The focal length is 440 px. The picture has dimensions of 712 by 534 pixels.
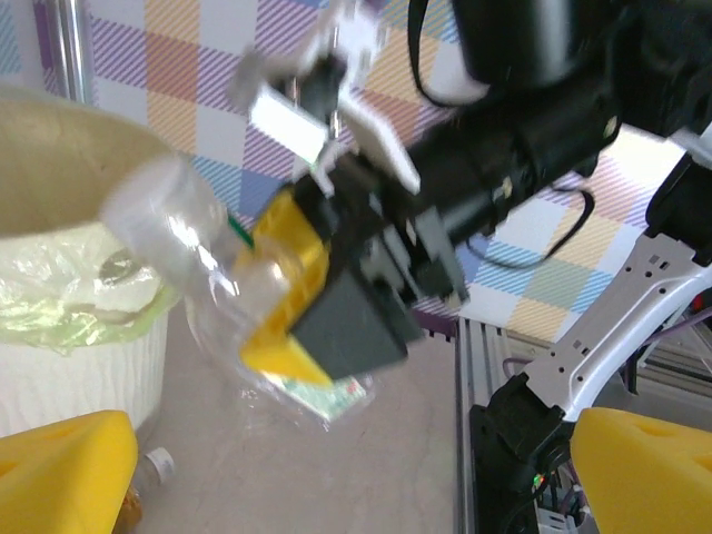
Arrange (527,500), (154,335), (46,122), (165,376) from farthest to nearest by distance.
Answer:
(165,376) > (527,500) > (46,122) > (154,335)

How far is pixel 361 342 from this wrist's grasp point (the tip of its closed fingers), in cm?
8.5

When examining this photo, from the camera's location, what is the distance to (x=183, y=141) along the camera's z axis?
2.449 ft

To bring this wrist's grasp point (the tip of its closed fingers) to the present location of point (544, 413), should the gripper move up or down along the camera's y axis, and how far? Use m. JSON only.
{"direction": "down", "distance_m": 0.111}

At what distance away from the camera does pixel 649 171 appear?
0.637m

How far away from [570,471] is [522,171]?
51.0 centimetres

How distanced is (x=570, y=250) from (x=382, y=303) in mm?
641

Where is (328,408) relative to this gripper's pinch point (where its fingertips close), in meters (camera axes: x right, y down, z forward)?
(-0.012, 0.038, 0.134)

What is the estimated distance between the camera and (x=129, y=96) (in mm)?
723

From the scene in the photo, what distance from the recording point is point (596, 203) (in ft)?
2.195

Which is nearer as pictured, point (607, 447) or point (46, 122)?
point (607, 447)

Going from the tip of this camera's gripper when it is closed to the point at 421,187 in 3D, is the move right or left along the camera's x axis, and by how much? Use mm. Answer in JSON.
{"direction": "right", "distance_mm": 30}

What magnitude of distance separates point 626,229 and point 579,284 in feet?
0.374

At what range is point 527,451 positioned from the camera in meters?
0.440

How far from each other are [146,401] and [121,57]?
1.846 feet

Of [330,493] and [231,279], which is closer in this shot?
[231,279]

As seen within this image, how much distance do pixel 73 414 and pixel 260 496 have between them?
206mm

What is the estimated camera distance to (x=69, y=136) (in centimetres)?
43.5

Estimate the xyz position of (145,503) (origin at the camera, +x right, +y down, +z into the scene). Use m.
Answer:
(-0.198, 0.228, 0.420)

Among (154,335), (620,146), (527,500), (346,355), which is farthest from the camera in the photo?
(620,146)

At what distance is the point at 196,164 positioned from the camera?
2.500ft

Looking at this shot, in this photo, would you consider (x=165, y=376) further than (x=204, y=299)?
Yes

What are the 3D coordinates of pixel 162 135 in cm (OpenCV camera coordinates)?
(-32.1, -23.0, 74.7)

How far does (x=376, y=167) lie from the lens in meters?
0.192

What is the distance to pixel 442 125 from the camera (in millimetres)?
205

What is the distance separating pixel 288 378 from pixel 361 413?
40.0 cm

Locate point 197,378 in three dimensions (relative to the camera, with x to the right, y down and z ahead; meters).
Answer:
(-0.195, 0.141, 0.559)
